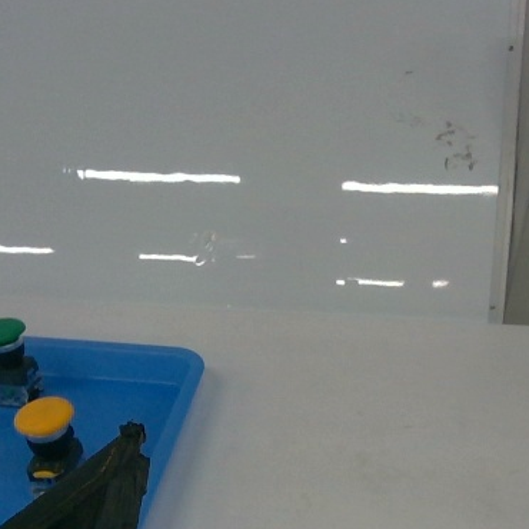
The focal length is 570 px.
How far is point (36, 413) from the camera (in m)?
0.397
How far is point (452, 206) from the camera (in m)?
0.702
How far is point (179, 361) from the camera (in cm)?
54.9
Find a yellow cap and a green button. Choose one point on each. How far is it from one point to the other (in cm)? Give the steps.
Yellow cap: pixel (40, 418), depth: about 39.3 cm
Green button: pixel (2, 332), depth: about 48.3 cm
Offset in the image plane: about 9.7 cm
Depth offset = 48.3 - 39.3 = 9.0 cm
Total distance = sqrt(offset in the image plane^2 + depth offset^2) = sqrt(9.7^2 + 9.0^2) = 13.2 cm
